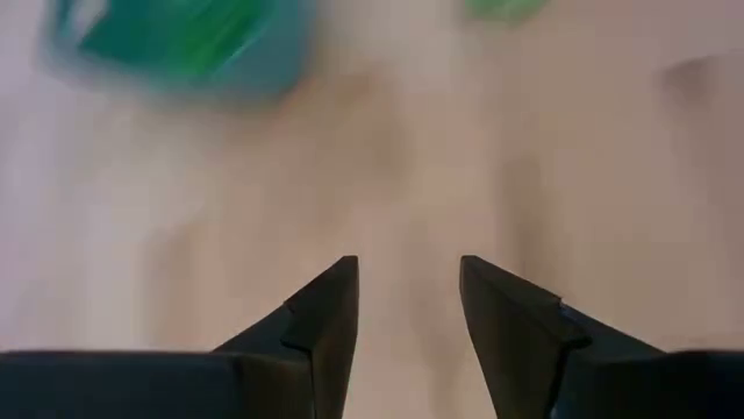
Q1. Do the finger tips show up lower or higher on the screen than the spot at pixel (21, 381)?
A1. Higher.

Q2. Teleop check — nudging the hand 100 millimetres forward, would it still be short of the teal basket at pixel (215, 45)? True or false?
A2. True.

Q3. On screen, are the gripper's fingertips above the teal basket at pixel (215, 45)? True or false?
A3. False.

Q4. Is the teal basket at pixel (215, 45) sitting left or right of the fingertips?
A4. left

